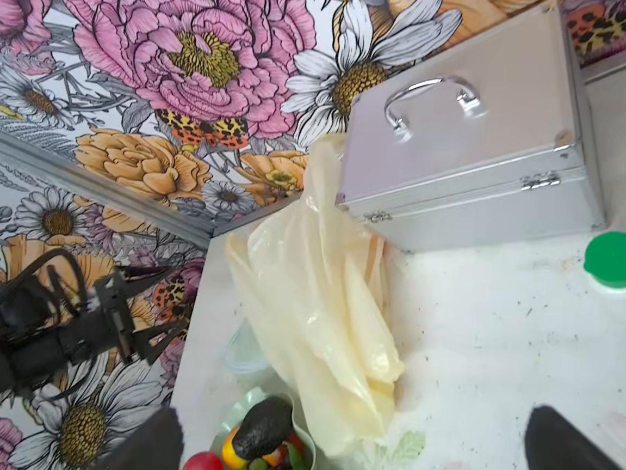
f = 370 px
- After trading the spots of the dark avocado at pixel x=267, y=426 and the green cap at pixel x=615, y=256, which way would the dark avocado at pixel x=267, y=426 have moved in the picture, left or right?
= right
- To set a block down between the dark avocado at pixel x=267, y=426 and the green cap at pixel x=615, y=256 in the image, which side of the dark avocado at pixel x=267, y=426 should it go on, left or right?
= right
